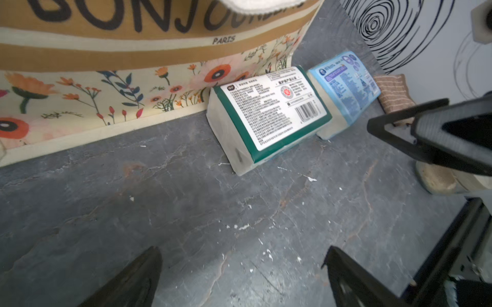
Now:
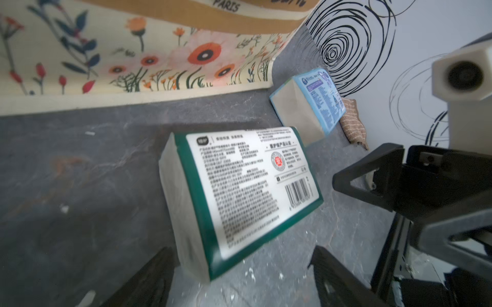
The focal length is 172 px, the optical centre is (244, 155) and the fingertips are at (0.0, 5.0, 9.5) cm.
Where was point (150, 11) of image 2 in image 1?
[168, 62]
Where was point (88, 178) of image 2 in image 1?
[144, 178]
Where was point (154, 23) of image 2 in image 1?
[173, 67]
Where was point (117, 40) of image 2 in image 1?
[151, 83]
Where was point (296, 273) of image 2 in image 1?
[315, 259]
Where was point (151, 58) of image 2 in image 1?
[176, 87]
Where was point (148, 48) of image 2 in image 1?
[172, 82]
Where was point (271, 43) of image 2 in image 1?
[281, 44]
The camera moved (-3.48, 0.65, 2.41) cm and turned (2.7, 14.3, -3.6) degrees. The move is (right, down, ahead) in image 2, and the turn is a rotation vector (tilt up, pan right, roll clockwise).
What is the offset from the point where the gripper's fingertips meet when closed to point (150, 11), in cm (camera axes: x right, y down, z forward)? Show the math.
Match in image 1: (168, 62)
Lens distortion: small
Corrected for the turn = (168, 62) rotated by (-2.7, -14.3, 3.6) degrees = (119, 52)
Disparity in y = 52 - 11 = 41 px
Pixels from centre = 52 - 155 = -103 px
Depth = (focal length * move down - pixels from centre * move ahead) / disparity = (172 * 0.65 - (-103) * 2.41) / 41 = (111.8 - (-248.23)) / 41 = 360.03 / 41 = 8.8 cm
Right of the camera ≈ -4.8 cm
Down from the camera ≈ -6.9 cm
Offset = (right, down, depth) - fingertips = (-4.8, -6.9, 8.8) - (0.0, 5.0, 9.5) = (-4.8, -11.9, -0.7) cm
Would closing now pinch that exact spot? no
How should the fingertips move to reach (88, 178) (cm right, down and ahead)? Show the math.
Match in image 1: (144, 178)
Lens distortion: small
Corrected for the turn = (144, 178) rotated by (-2.7, -14.3, 3.6) degrees = (72, 183)
Disparity in x = 72 - 88 = -16 px
Pixels from centre = 72 - 244 = -172 px
Depth = (focal length * move right - pixels from centre * move ahead) / disparity = (172 * (-3.48) - (-172) * 2.41) / (-16) = (-598.56 - (-414.52)) / (-16) = -184.04 / (-16) = 11.5 cm
Right of the camera = (x - centre x) * depth / focal length = (88 - 244) * 11.5 / 172 = -10.4 cm
Down from the camera = (y - centre y) * depth / focal length = (178 - 155) * 11.5 / 172 = 1.5 cm
Offset = (right, down, depth) - fingertips = (-10.4, 1.5, 11.5) - (0.0, 5.0, 9.5) = (-10.4, -3.5, 2.0) cm
Would closing now pinch that exact spot? no
